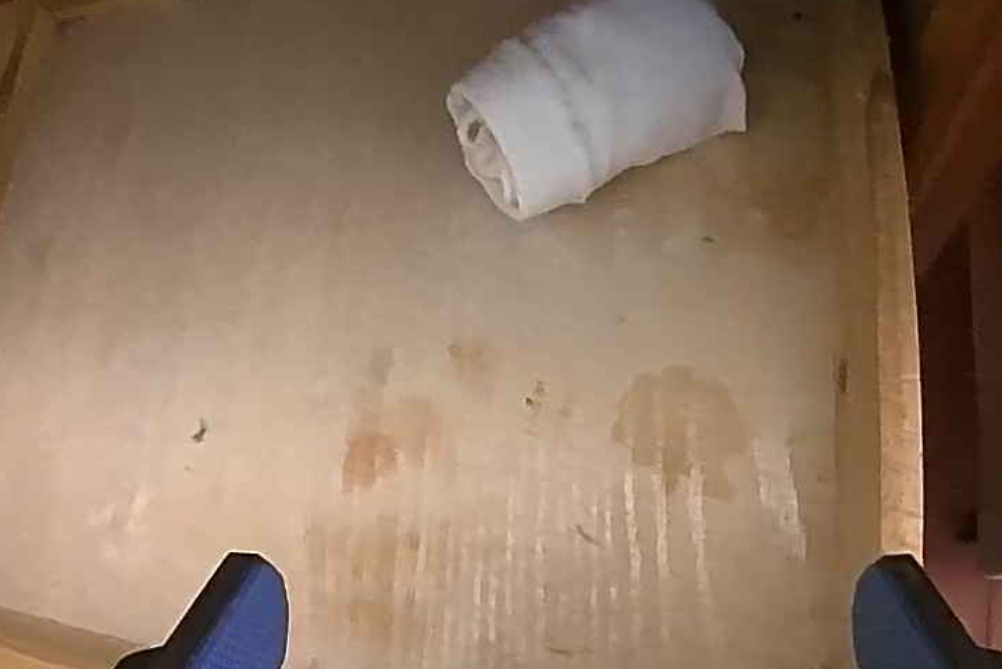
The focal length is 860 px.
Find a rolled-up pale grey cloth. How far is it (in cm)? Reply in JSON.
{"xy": [623, 78], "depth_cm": 24.5}
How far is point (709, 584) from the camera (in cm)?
24.5
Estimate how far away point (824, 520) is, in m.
0.245
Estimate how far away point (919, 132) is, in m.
0.222
